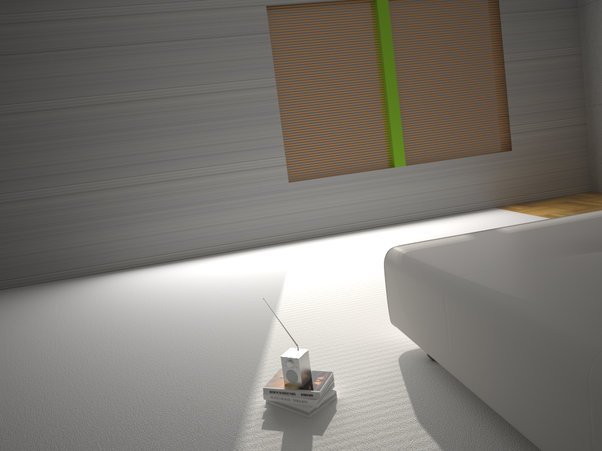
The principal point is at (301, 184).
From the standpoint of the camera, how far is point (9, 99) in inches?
202

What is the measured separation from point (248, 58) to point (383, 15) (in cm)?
162

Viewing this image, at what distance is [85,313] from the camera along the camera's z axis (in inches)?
160

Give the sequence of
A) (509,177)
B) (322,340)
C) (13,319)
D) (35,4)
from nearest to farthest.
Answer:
(322,340)
(13,319)
(35,4)
(509,177)

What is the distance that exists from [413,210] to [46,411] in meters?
4.50

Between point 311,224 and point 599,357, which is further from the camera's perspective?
point 311,224

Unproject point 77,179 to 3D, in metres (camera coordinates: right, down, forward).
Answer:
(-2.28, -0.04, 5.32)

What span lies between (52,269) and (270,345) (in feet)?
10.9

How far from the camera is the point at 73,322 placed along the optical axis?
152 inches

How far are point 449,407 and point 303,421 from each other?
1.95 feet

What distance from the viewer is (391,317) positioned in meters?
2.75

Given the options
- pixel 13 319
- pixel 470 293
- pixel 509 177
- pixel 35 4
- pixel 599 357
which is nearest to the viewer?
pixel 599 357

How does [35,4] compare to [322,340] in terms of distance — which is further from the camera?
[35,4]

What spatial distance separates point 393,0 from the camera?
5981mm

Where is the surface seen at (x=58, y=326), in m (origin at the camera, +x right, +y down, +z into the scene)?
(-1.78, 1.05, 3.82)

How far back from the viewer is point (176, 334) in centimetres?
334

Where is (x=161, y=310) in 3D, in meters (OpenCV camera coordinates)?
(-1.04, 0.95, 3.88)

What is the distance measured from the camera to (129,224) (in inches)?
215

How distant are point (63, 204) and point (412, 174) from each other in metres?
3.82

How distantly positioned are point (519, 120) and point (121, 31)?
15.3 feet

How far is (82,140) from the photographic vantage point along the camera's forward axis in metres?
5.30

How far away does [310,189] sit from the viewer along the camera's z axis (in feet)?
19.2

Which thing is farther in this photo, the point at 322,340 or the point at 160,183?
the point at 160,183
